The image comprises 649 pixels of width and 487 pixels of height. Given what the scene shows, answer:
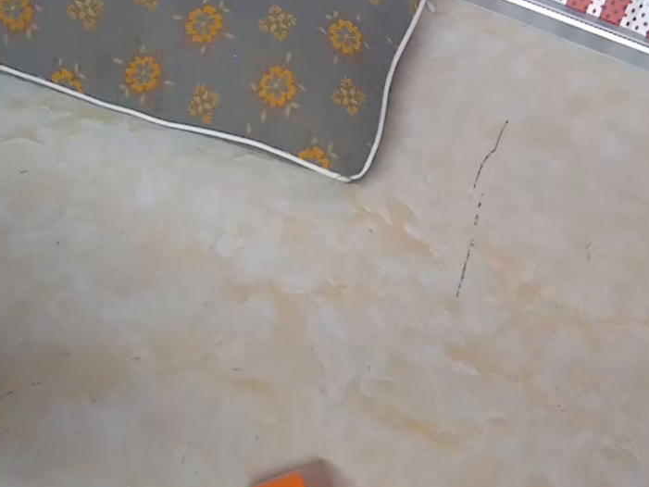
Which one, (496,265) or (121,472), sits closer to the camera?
(121,472)

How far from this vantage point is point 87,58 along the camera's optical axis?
444 millimetres

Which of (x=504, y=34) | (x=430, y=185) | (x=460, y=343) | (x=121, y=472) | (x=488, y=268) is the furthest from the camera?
(x=504, y=34)

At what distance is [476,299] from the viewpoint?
15.28 inches

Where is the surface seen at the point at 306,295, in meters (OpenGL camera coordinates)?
(-0.008, -0.032, -0.392)

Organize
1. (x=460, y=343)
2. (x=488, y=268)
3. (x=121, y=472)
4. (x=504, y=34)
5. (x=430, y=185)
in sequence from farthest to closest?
(x=504, y=34) > (x=430, y=185) > (x=488, y=268) > (x=460, y=343) > (x=121, y=472)

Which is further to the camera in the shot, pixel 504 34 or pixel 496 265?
pixel 504 34

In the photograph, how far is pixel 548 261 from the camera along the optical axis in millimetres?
401

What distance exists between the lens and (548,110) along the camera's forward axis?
18.41 inches

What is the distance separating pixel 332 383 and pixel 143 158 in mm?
198

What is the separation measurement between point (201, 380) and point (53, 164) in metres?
0.18

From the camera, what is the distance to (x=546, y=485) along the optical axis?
326 millimetres

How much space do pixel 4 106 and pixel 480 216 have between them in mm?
334

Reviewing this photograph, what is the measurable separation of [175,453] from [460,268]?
0.20 m

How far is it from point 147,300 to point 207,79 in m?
0.14

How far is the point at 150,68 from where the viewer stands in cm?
44.1

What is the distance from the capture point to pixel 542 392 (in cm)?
35.5

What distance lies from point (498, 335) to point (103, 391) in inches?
9.25

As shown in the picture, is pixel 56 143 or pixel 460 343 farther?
pixel 56 143

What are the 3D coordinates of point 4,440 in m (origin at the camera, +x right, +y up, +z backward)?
(-0.171, -0.102, -0.350)

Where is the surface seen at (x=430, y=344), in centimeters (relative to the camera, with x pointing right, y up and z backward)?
(6.7, -5.9, -37.3)

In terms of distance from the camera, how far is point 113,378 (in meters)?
0.37

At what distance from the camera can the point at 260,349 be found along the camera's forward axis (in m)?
0.37
